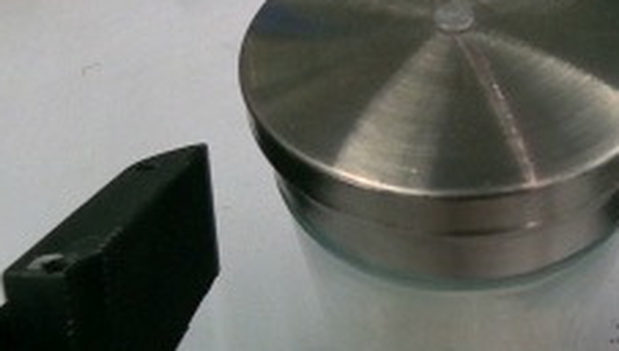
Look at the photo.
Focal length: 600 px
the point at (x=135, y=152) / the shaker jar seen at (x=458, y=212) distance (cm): 17.8
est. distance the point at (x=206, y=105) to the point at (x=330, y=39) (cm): 16.1
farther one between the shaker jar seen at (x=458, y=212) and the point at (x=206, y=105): point at (x=206, y=105)
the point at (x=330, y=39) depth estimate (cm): 6.7
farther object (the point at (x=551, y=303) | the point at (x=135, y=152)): point at (x=135, y=152)
